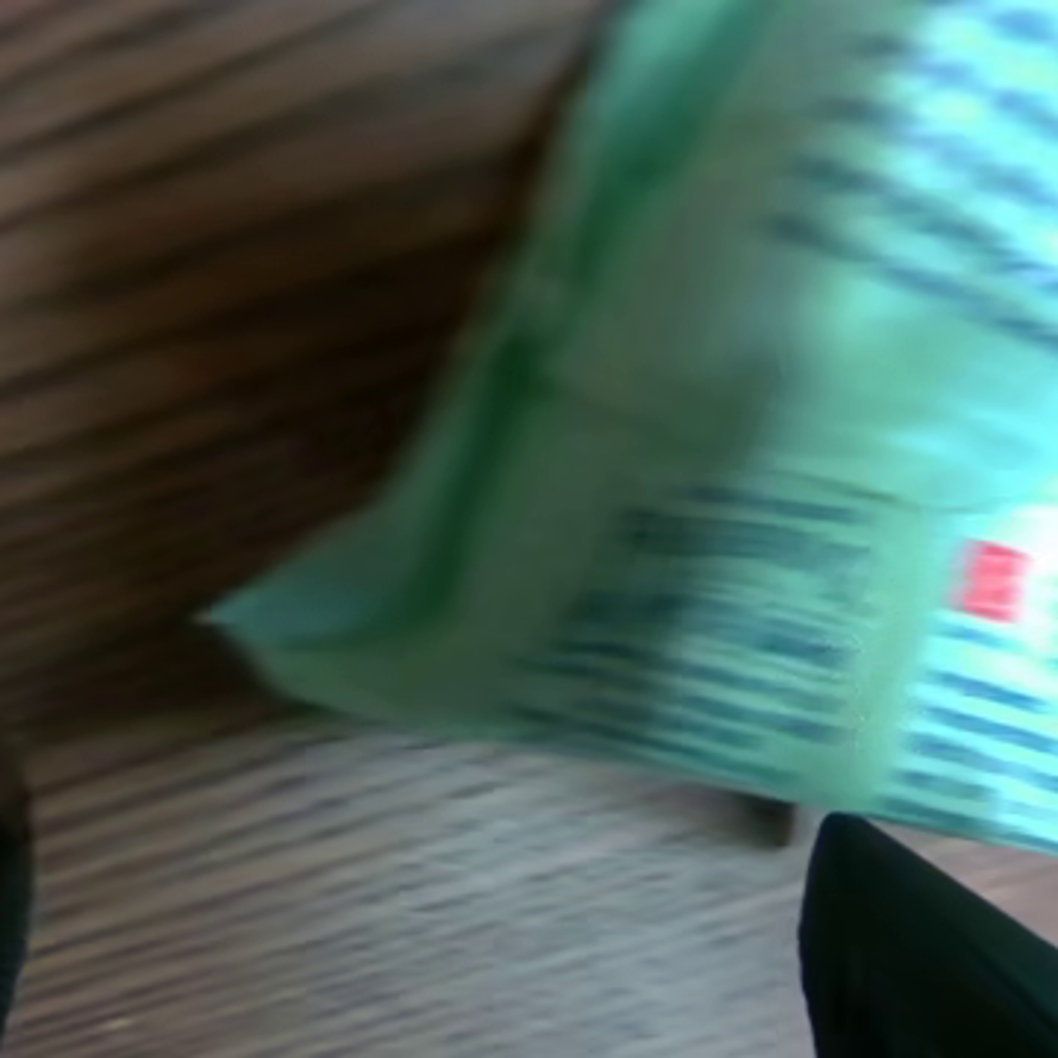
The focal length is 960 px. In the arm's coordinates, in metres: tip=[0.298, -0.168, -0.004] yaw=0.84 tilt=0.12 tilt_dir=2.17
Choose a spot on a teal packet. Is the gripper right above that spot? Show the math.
Teal packet: pixel (847, 530)
Going straight down, the gripper lands at: (392, 840)
Offset right in the picture ≈ 0.042 m
Offset up in the picture ≈ 0.035 m
Picture right, in the arm's axes = (cos(yaw), sin(yaw)) = (cos(0.84), sin(0.84)) = (0.667, 0.745)
Picture up, in the arm's axes = (-sin(yaw), cos(yaw)) = (-0.745, 0.667)
Move = offset right · picture right + offset up · picture up = 0.042 · (0.667, 0.745) + 0.035 · (-0.745, 0.667) = (0.002, 0.055) m
Goal = tip + move = (0.298, -0.168) + (0.002, 0.055) = (0.300, -0.113) m
Length of the move = √(0.002² + 0.055²) = 0.055 m
Lined up (within 0.02 m)? 0.055 ≥ 0.02, so no
